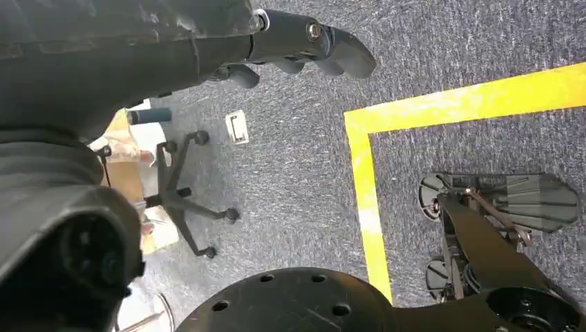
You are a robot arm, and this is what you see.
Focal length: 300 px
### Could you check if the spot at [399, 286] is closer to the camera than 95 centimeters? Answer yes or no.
Yes

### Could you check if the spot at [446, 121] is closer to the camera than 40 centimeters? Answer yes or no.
No

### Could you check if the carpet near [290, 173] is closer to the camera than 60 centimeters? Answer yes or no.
No

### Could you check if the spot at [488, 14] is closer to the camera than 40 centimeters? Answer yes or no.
No

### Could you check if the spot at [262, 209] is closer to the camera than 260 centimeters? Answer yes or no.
Yes

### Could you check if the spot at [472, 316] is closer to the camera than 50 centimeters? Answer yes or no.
Yes

